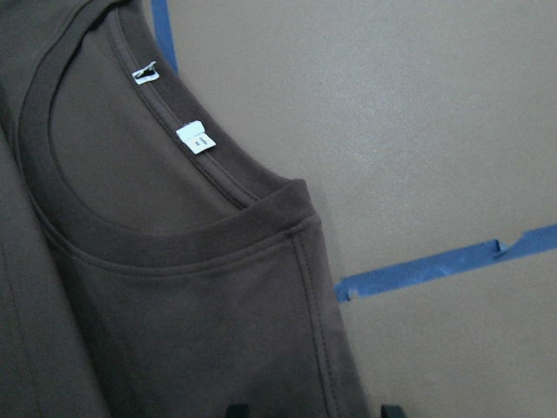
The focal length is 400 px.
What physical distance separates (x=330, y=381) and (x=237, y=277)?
0.06 meters

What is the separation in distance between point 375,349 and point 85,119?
0.19 metres

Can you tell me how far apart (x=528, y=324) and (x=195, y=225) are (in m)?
0.15

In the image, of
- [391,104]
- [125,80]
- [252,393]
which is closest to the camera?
[252,393]

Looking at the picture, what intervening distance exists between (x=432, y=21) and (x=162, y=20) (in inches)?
6.27

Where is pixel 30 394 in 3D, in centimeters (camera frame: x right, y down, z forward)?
(-10.4, 7.8, 16.8)

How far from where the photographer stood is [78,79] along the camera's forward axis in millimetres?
236

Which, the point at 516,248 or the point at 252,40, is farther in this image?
the point at 252,40

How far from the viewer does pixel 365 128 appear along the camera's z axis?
202mm

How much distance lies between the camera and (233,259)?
18.2cm

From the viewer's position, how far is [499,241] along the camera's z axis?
6.78 inches

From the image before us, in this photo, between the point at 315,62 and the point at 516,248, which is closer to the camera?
the point at 516,248

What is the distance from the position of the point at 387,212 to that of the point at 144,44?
0.568ft

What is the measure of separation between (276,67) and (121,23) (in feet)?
0.35

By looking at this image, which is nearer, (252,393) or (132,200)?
(252,393)

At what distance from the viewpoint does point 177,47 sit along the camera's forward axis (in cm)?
23.8

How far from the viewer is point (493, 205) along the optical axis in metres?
0.18

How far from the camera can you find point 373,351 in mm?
161

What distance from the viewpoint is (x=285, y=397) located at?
0.16 meters

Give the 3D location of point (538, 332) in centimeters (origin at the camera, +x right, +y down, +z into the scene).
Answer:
(10.1, 4.9, 15.7)

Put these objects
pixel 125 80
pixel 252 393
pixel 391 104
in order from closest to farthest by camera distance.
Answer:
pixel 252 393 < pixel 391 104 < pixel 125 80

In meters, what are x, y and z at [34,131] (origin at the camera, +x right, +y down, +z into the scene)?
(-0.136, -0.043, 0.223)

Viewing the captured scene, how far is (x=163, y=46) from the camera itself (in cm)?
23.9
